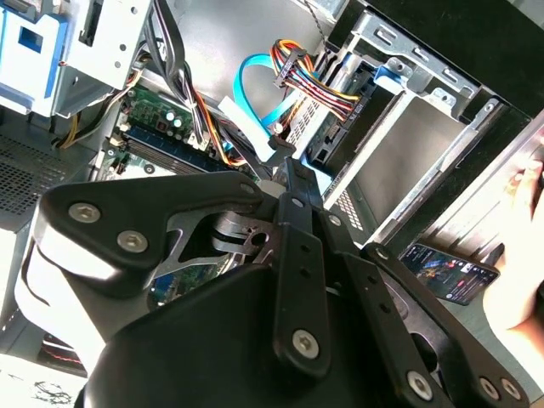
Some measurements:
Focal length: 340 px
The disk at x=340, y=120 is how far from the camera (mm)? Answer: around 215 millimeters
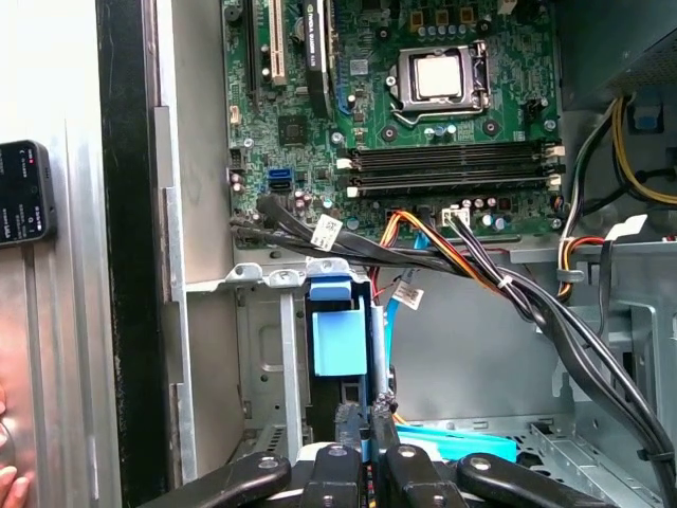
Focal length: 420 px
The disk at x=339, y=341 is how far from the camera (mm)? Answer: around 170 millimeters
